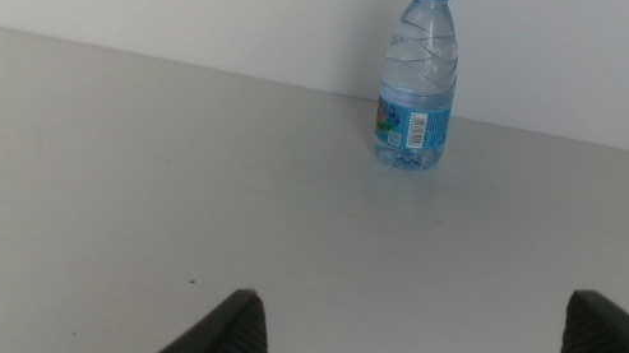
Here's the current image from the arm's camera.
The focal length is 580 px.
**Question:** Check whether the end effector's approach axis comes within 1.7 centimetres of the bottle near column 417, row 87. Return JSON.
**Answer:** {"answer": false}

**Question:** Project the fingertip-to-bottle near column 417, row 87 vector onto the approach axis: how long is it, in centimeters? Return JSON.
**Answer:** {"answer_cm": 38.1}

